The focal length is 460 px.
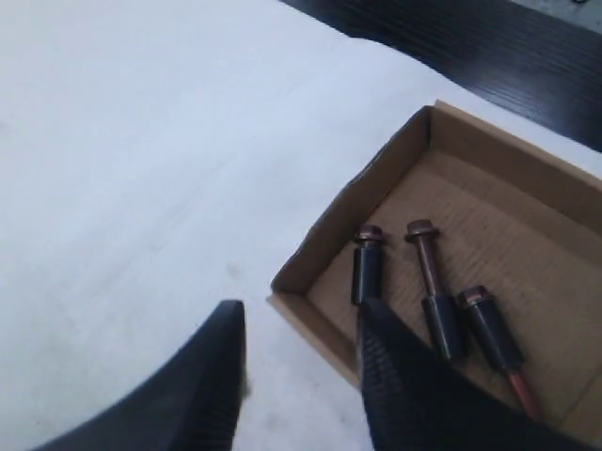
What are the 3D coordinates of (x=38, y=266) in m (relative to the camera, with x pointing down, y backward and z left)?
(0.047, -0.353, 0.201)

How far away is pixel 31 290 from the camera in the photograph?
1.139 feet

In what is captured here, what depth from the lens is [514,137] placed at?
243 millimetres

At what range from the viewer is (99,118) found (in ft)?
1.274

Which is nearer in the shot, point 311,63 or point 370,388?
point 370,388

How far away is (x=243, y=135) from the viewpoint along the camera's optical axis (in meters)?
0.341

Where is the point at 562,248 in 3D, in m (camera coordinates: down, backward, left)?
(0.024, -0.254, -0.142)

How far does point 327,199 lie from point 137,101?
0.191 metres

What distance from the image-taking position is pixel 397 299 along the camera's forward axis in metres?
0.270

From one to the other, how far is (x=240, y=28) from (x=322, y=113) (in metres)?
0.114

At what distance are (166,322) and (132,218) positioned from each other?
0.281 feet

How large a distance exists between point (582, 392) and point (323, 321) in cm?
13.6

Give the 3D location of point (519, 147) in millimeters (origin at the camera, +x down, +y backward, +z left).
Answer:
(-29, -240, -113)

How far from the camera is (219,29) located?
1.261 ft

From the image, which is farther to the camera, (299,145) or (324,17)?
(324,17)

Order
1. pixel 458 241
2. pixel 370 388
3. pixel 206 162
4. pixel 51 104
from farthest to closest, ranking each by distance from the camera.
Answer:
pixel 51 104, pixel 206 162, pixel 458 241, pixel 370 388

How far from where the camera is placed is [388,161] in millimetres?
272

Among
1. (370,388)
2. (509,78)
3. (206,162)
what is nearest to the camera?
(370,388)

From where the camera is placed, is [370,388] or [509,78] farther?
[509,78]

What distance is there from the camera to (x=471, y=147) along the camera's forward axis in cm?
27.0

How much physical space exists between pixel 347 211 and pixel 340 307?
58mm

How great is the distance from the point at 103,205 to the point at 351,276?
0.661ft

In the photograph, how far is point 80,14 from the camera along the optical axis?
1.452ft
